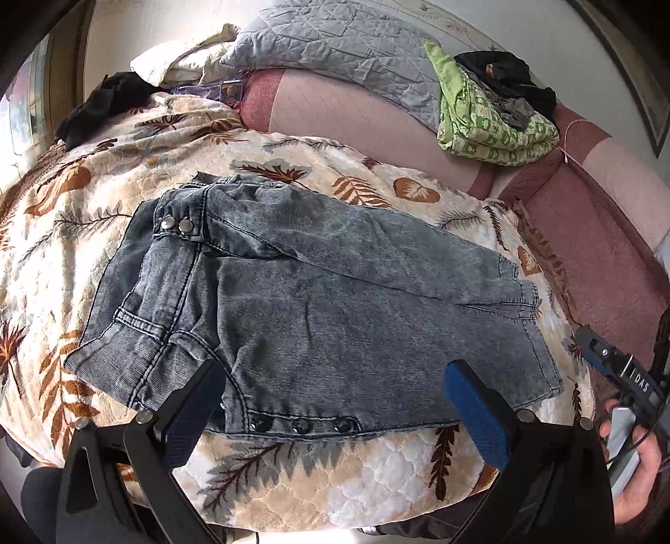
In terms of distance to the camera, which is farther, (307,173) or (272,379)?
(307,173)

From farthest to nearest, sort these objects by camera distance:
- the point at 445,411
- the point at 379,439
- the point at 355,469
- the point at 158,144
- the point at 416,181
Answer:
1. the point at 416,181
2. the point at 158,144
3. the point at 445,411
4. the point at 379,439
5. the point at 355,469

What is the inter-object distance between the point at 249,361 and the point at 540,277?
71.0cm

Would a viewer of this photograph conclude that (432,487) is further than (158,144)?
No

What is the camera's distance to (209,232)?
0.250m

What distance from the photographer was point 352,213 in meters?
0.329

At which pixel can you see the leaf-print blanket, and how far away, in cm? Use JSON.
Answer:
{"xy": [293, 494], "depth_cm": 15.6}

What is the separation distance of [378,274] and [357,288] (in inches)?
1.29

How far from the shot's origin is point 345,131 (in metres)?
0.576

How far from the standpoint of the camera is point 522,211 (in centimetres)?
65.0

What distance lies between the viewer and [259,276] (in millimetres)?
260

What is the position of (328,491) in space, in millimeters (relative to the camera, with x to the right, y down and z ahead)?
(-4, 169, 164)

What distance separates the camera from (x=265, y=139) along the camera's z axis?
499mm

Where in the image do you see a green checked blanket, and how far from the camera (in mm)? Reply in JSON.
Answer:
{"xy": [490, 120], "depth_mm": 455}

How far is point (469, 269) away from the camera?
376 mm

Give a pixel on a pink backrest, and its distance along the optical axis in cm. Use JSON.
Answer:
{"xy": [348, 113], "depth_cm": 54.8}

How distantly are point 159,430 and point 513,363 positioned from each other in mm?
403

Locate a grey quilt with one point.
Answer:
[335, 45]

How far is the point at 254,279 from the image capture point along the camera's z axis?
0.255 m

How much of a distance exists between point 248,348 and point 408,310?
0.187 meters

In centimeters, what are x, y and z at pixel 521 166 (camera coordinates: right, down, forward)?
(62.7, -40.5, 61.8)
